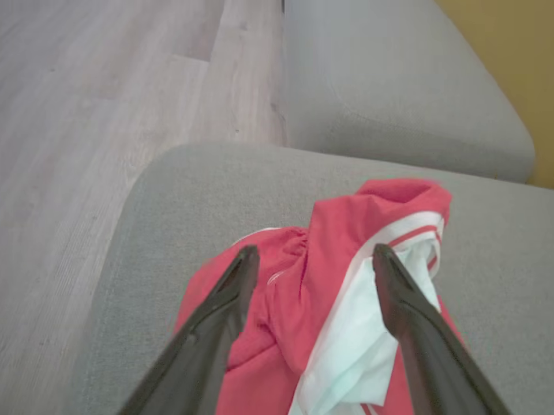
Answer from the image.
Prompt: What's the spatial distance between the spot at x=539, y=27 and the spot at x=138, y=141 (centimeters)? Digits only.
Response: 109.2

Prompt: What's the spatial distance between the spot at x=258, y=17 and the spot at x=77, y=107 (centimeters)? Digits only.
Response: 93.9

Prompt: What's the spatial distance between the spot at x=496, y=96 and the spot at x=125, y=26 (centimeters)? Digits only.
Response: 126.7

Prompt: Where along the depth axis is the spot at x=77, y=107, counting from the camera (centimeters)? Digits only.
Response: 85.7

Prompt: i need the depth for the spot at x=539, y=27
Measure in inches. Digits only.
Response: 25.3

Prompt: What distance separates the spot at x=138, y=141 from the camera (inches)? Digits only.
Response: 32.6

